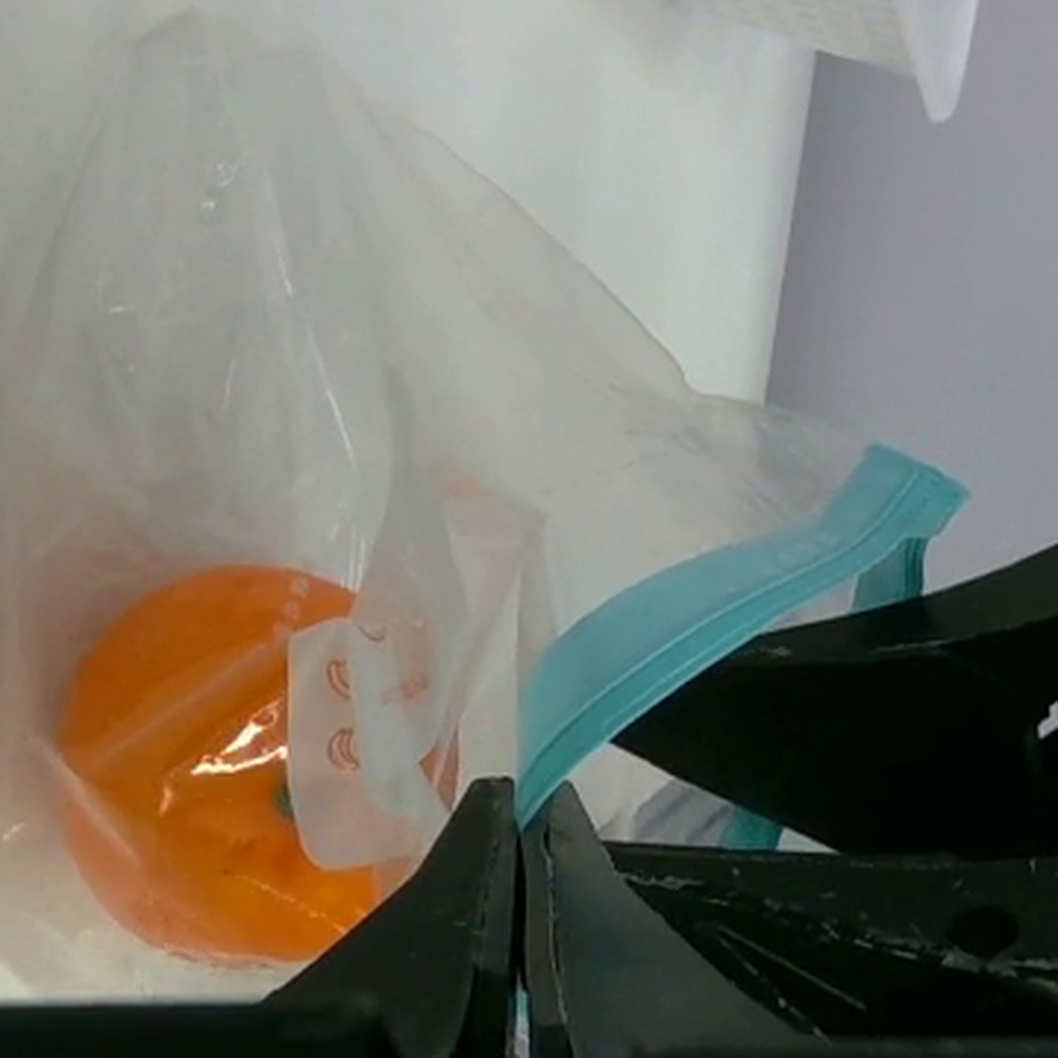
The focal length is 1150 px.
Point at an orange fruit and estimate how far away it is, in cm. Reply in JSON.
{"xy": [174, 730], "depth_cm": 21.7}
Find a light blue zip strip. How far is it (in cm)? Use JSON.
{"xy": [662, 630], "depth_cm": 14.3}
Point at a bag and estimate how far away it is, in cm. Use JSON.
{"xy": [336, 512], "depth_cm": 29.4}
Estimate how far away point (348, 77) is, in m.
0.27
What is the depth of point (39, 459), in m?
0.21
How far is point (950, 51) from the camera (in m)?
0.42
